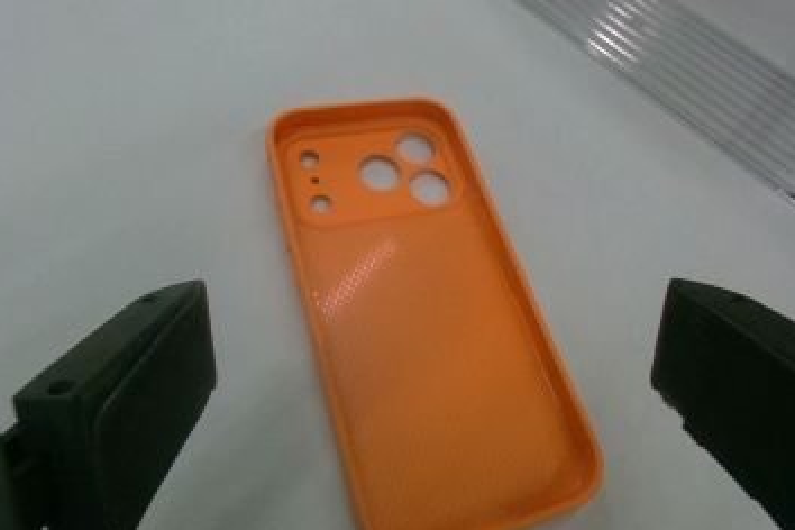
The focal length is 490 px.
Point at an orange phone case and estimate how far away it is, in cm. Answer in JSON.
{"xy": [465, 443], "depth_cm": 14.8}
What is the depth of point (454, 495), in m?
0.14
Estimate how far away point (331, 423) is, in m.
0.15
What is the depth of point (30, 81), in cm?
18.5
